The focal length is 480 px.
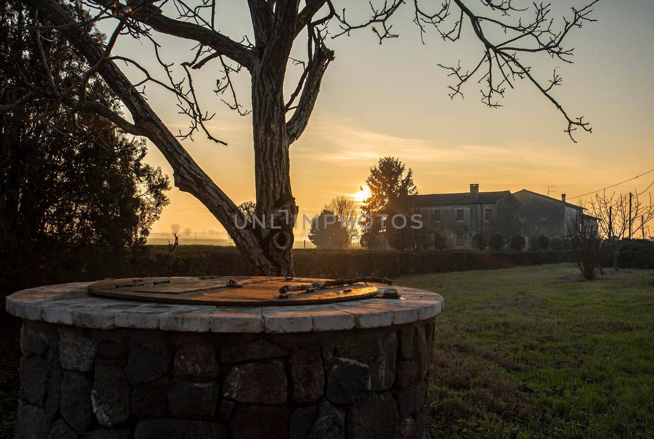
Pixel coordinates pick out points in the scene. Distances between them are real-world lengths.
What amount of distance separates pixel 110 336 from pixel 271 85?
3.94m

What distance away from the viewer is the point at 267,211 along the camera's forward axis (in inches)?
224

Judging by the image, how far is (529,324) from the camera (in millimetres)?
7461

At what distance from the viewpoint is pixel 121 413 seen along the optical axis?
98.9 inches

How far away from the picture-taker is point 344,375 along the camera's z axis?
258 centimetres

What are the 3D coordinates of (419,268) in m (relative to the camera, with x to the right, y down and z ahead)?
(3.61, 1.93, 18.61)

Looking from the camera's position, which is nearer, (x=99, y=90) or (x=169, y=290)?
(x=169, y=290)

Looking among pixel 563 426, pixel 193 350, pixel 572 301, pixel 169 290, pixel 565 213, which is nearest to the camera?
pixel 193 350

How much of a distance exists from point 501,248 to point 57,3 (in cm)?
2821

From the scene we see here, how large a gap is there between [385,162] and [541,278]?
2036cm

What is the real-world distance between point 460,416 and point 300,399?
2.09 metres

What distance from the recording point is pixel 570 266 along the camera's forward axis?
24484 mm

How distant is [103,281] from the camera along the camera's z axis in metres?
4.01

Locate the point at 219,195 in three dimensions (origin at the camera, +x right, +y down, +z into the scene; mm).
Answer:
(-1261, -279, 5617)

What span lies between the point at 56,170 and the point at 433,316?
14.0 feet

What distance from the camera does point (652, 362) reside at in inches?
212

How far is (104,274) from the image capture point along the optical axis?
5.43 meters

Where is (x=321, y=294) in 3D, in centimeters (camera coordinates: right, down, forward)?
(-3, 50, 315)

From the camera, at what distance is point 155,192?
6324mm

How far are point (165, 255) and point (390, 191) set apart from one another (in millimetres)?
28781

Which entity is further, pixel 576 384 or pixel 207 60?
pixel 207 60

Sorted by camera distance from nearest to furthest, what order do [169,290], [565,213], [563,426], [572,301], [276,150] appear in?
1. [169,290]
2. [563,426]
3. [276,150]
4. [572,301]
5. [565,213]

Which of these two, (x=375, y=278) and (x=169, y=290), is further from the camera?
(x=375, y=278)
